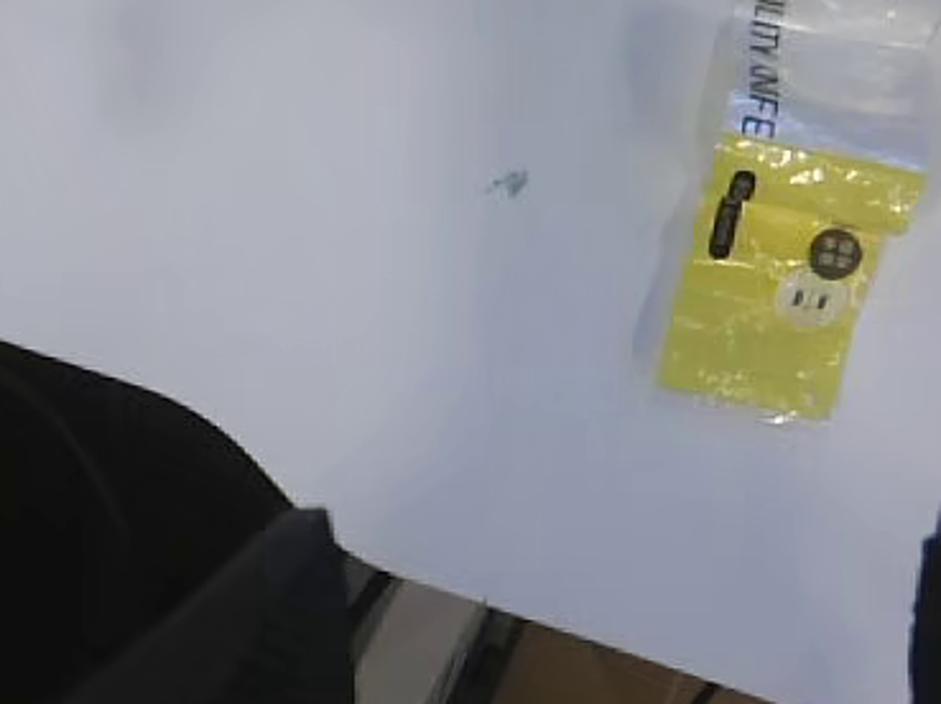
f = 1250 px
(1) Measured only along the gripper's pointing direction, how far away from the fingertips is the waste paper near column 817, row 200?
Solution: 4.7 in
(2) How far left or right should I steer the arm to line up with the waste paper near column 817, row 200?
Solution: right 1.5 in
